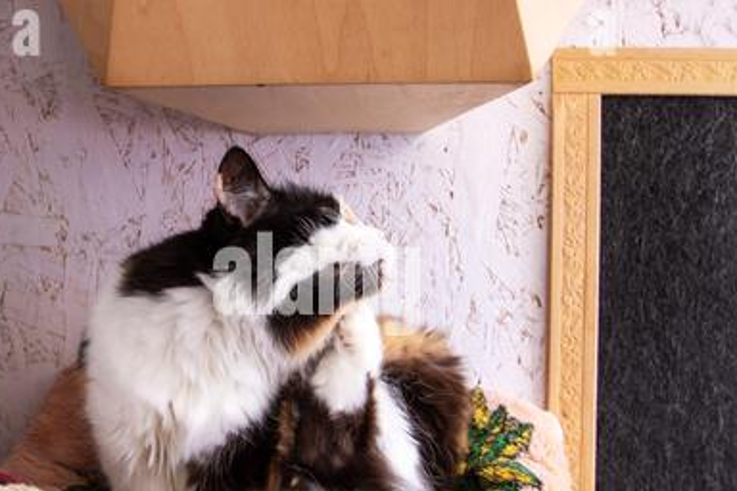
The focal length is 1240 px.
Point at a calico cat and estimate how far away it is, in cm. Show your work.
Pixel: (265, 367)
Edges: (93, 317), (465, 424)
Apparent span = sqrt((465 - 93)^2 + (424 - 317)^2) = 387 px
Actual span ≈ 27.0 cm
Distance = focal length * actual span / apparent span = 1240 * 27.0 / 387 = 86.5 cm
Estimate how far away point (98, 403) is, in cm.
88.0
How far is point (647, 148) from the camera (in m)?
1.204
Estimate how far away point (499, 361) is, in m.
1.245
